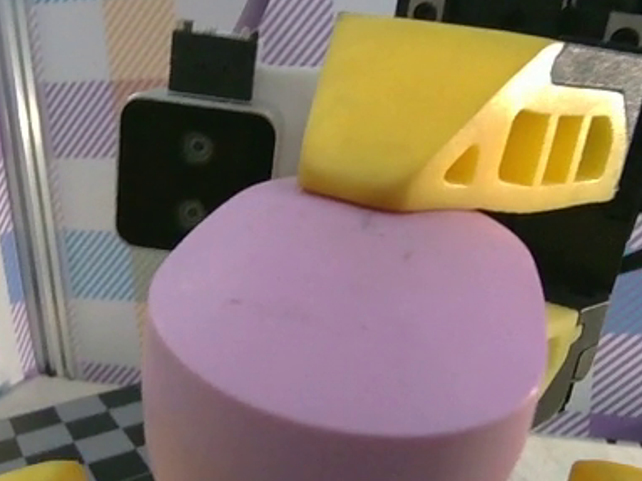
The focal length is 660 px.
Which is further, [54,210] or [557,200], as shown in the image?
[54,210]

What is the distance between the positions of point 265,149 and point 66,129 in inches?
27.11

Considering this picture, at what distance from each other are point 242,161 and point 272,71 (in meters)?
0.03

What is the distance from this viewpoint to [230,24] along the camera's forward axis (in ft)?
2.28

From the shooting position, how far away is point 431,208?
0.279 ft

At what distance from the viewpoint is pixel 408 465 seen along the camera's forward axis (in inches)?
2.14

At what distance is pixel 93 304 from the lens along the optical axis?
0.83 m

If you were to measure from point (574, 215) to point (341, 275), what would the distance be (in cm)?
9.4

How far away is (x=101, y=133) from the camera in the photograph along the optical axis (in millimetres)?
770

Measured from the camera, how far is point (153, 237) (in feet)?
0.57

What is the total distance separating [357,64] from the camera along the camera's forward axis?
0.09 metres

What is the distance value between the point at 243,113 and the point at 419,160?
91 mm

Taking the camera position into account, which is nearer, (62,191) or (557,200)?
(557,200)

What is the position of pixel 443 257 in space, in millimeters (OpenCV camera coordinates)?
(14, 2, 76)

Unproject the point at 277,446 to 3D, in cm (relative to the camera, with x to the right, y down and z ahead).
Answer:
(-0.4, 1.7, 5.3)

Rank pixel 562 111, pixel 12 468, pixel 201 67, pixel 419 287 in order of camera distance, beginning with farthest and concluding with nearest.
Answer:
1. pixel 12 468
2. pixel 201 67
3. pixel 562 111
4. pixel 419 287

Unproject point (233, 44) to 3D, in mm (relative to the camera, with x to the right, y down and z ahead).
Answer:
(-21, -47, 159)

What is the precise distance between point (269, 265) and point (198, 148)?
0.10m

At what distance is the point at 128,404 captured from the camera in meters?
0.61

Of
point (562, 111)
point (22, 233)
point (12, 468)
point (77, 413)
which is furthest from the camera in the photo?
point (22, 233)

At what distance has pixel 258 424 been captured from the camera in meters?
0.05

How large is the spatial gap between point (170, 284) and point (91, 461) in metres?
0.51

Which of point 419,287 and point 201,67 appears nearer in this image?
point 419,287
